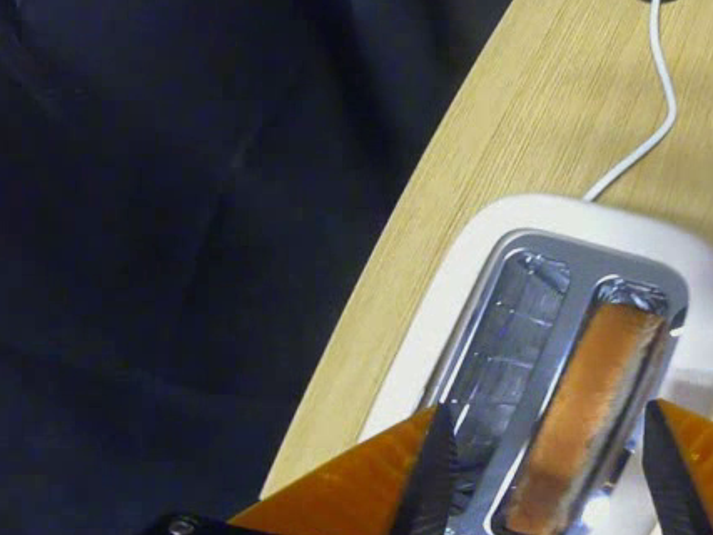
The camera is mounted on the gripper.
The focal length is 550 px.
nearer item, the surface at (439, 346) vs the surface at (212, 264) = the surface at (439, 346)
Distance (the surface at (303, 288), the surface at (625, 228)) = 748mm
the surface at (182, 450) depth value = 810mm
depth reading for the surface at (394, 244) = 463mm
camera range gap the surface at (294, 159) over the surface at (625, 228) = 638mm
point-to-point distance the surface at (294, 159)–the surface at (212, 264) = 216mm
